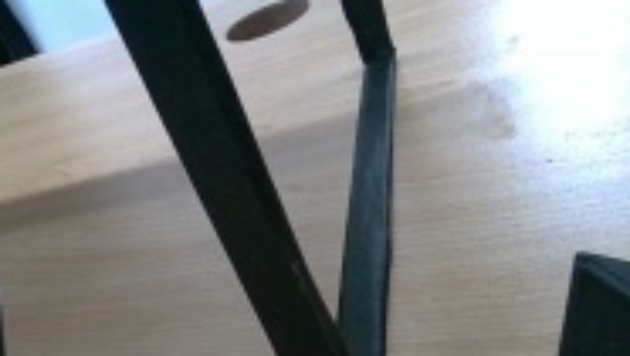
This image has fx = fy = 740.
What's the z-distance of the spot at 502,181 from the camera?
A. 0.22 m
B. 0.36 m

A

Compute the depth of the black shelf leg at 245,184 in camera coordinates.
A. 0.12 m
B. 0.26 m

A

Range to the spot at 323,333?
A. 0.27 m
B. 0.14 m
C. 0.53 m
D. 1.03 m

B

Work out how far the spot at 333,79 is from the camera's viewpoint.
A. 0.07 m
B. 0.70 m
C. 0.32 m
D. 0.15 m

C

